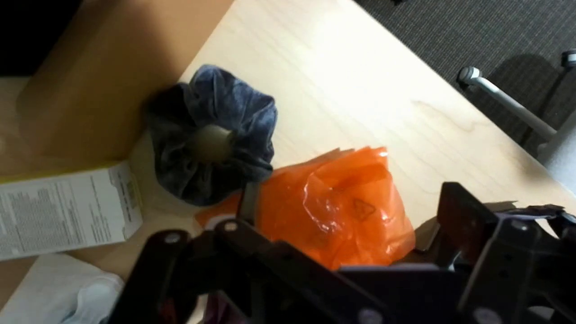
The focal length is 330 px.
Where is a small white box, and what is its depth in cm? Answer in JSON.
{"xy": [70, 210], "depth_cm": 21.2}
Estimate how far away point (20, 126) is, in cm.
18.1
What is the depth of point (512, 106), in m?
0.924
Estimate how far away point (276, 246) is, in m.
0.097
